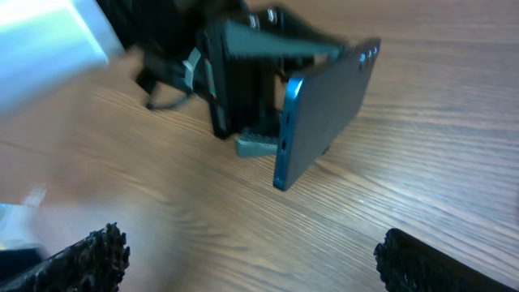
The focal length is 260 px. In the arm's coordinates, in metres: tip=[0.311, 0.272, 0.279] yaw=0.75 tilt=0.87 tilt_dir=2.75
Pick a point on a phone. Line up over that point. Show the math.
Phone: at (324, 105)
Spot straight below the gripper: (355, 239)
Offset right in the image ≈ 0.016 m, after correcting for the viewing angle (in raw pixels, the point is left of the landing spot)
Offset up in the image ≈ 0.079 m
Image right, in the arm's axes = (cos(yaw), sin(yaw)) = (cos(0.75), sin(0.75)) = (0.732, 0.682)
Image up, in the arm's axes = (-sin(yaw), cos(yaw)) = (-0.682, 0.732)
Move = offset right × image right + offset up × image up = 0.016 × (0.732, 0.682) + 0.079 × (-0.682, 0.732) = (-0.042, 0.069) m
Goal = tip + move = (0.311, 0.272) + (-0.042, 0.069) = (0.269, 0.341) m
Length of the move = √((-0.042)² + 0.069²) = 0.081 m
Lined up before moving (within 0.02 m)? 0.081 ≥ 0.02, so no
